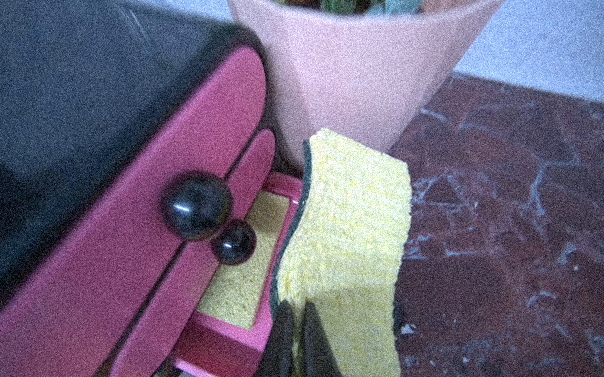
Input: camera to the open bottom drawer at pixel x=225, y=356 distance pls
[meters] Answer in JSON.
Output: {"estimate_m": 0.176}
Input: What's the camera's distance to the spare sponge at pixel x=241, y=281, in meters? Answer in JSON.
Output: {"estimate_m": 0.195}
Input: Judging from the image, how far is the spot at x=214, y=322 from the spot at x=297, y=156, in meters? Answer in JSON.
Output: {"estimate_m": 0.172}
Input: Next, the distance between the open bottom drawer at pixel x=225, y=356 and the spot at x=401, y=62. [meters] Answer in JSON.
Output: {"estimate_m": 0.237}
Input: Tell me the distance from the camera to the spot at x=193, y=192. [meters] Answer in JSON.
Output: {"estimate_m": 0.086}
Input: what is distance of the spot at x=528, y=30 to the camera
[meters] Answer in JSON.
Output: {"estimate_m": 0.322}
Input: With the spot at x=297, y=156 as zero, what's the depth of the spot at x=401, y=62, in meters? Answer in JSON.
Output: {"estimate_m": -0.114}
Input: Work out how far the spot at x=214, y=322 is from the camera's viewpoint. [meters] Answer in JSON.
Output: {"estimate_m": 0.194}
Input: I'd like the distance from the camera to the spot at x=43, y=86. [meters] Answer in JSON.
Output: {"estimate_m": 0.082}
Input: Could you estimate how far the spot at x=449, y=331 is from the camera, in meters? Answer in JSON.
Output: {"estimate_m": 0.199}
